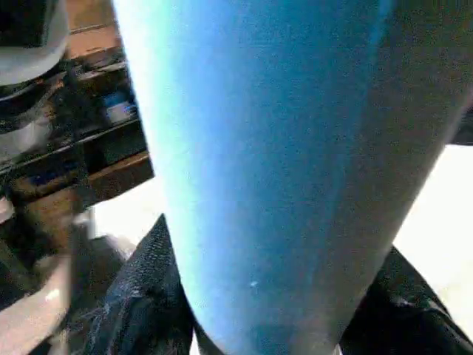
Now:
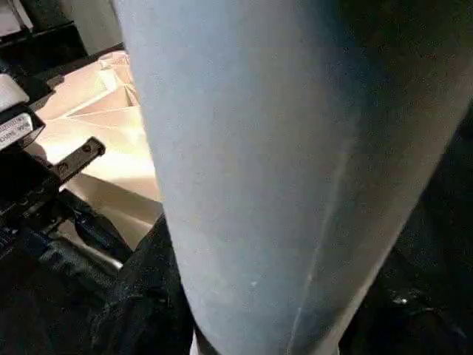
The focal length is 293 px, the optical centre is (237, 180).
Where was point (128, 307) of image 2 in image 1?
on the gripper
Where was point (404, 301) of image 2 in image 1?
on the gripper
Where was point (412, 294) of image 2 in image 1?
on the gripper
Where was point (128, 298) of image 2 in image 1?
on the gripper
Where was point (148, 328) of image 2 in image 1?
on the gripper
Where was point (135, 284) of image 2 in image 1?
on the gripper
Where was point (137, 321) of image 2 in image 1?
on the gripper
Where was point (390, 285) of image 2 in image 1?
on the gripper
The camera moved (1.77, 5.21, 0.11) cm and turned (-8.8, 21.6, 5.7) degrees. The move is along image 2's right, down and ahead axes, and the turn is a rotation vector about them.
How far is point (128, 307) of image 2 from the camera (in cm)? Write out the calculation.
Match in image 1: it moves with the camera, so can't triangulate
Depth by eye ~ 6.3 cm
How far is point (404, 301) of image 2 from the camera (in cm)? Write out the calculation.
Match in image 1: it moves with the camera, so can't triangulate
Depth by eye ~ 6.8 cm
